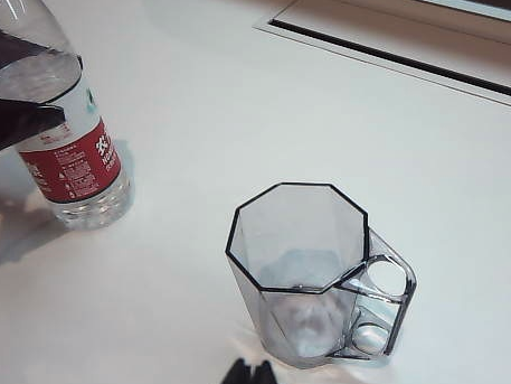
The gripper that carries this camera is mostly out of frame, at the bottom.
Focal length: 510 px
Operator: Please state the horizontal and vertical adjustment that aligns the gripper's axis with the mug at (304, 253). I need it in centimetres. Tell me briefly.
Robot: Shift 0.6 centimetres right and 13.5 centimetres down.
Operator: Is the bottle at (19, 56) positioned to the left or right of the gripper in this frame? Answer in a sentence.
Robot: With the gripper as reference, the bottle at (19, 56) sits to the left.
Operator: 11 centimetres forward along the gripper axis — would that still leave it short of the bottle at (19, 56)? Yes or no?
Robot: Yes.
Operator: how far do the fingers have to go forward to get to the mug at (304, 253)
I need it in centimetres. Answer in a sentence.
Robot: In the gripper's forward direction, the gap from the tips to the mug at (304, 253) measures 20.3 centimetres.
